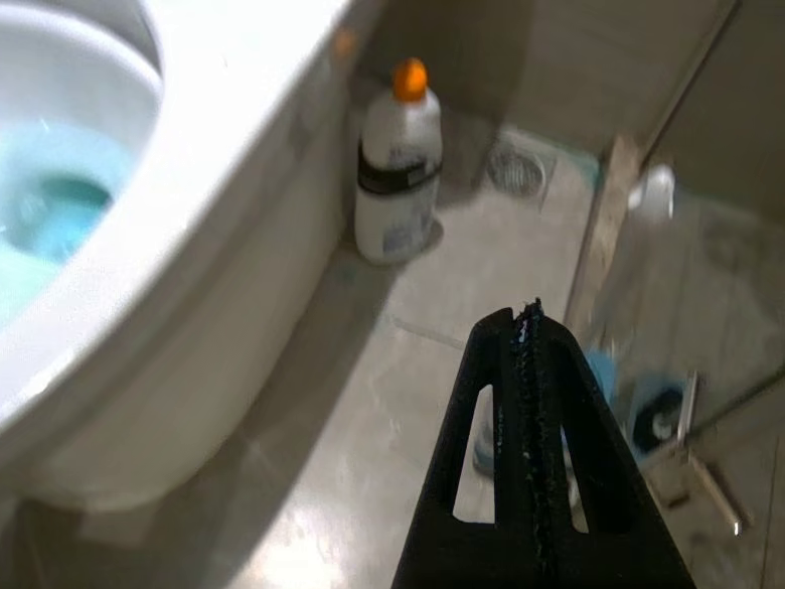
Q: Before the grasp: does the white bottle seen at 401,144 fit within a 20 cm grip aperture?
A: yes
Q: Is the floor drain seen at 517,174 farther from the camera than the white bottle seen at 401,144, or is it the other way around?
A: That would be the floor drain.
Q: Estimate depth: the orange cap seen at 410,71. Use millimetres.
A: Roughly 587 mm.
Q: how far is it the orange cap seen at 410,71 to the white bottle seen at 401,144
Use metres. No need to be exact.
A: Looks like 0.07 m.
